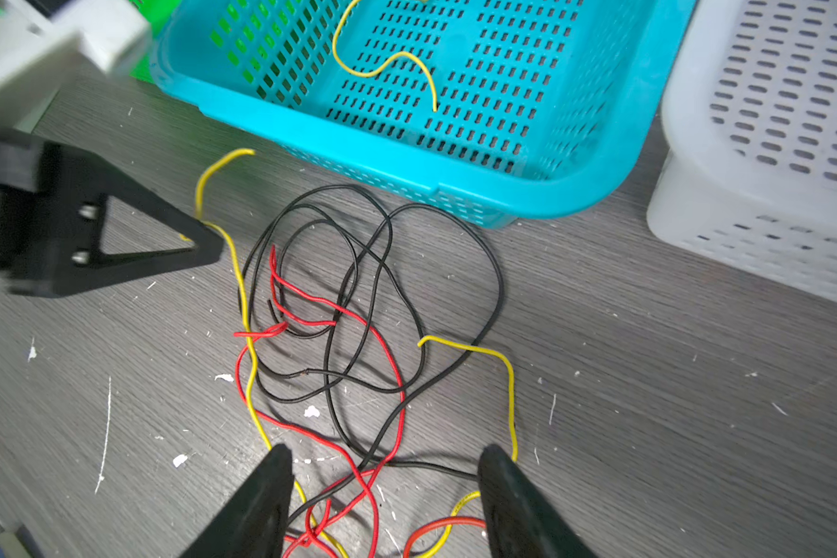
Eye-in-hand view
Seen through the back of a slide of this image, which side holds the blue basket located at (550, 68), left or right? left
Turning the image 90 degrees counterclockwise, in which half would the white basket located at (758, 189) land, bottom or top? top
